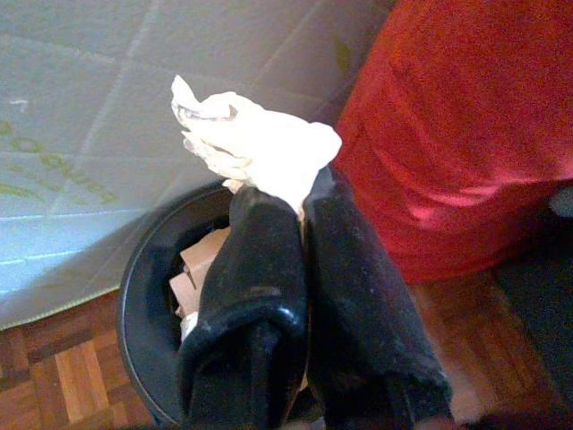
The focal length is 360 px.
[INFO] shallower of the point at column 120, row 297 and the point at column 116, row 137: The point at column 116, row 137
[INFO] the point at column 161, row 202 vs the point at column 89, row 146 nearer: The point at column 89, row 146
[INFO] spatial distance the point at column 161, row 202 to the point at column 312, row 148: 38 cm
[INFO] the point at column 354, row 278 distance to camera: 6 cm
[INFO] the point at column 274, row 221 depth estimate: 7 cm
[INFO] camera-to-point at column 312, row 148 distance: 8 cm
